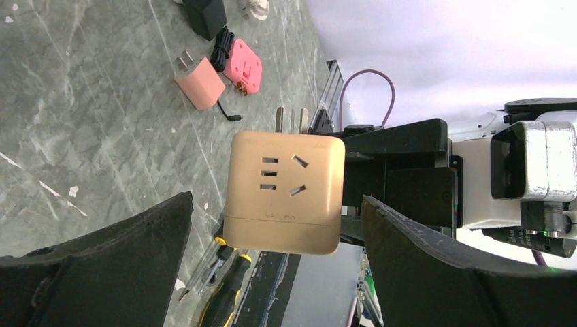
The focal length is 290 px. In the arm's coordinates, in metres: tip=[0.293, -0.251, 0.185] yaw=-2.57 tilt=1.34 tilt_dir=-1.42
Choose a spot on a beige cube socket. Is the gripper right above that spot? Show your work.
Beige cube socket: at (287, 166)
Where the gripper would land: (93, 207)
Error right in the picture ≈ -0.006 m (as if seen from straight overhead; perspective puts the point's pixel right of the landing spot)
Error up in the picture ≈ 0.015 m
Picture right, in the arm's axes = (cos(yaw), sin(yaw)) = (cos(-2.57), sin(-2.57)) = (-0.841, -0.541)
Picture up, in the arm's axes = (-sin(yaw), cos(yaw)) = (0.541, -0.841)
Move = error right · picture right + error up · picture up = -0.006 · (-0.841, -0.541) + 0.015 · (0.541, -0.841) = (0.013, -0.009) m
Target = tip + move = (0.293, -0.251) + (0.013, -0.009) = (0.306, -0.260) m
Distance to move = √(0.013² + (-0.009)²) = 0.016 m
Lined up (within 0.02 m)? 0.016 < 0.02, so yes
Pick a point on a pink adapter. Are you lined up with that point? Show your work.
Pink adapter: at (243, 69)
Where the gripper would land: (93, 207)
Error right in the picture ≈ 0.154 m
Error up in the picture ≈ 0.193 m
Picture right, in the arm's axes = (cos(yaw), sin(yaw)) = (cos(-2.57), sin(-2.57)) = (-0.841, -0.541)
Picture up, in the arm's axes = (-sin(yaw), cos(yaw)) = (0.541, -0.841)
Move = error right · picture right + error up · picture up = 0.154 · (-0.841, -0.541) + 0.193 · (0.541, -0.841) = (-0.025, -0.246) m
Target = tip + move = (0.293, -0.251) + (-0.025, -0.246) = (0.268, -0.497) m
Distance to move = √((-0.025)² + (-0.246)²) = 0.247 m
Lined up (within 0.02 m)? 0.247 ≥ 0.02, so no
